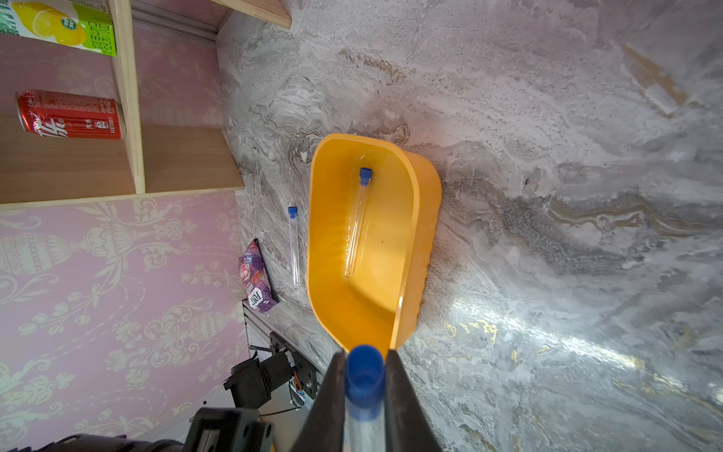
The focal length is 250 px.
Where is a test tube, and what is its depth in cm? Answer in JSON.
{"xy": [365, 173], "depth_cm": 32.5}
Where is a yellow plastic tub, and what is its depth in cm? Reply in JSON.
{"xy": [365, 306], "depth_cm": 37.3}
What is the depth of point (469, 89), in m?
0.235
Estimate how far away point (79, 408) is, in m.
0.595
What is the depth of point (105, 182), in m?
0.493
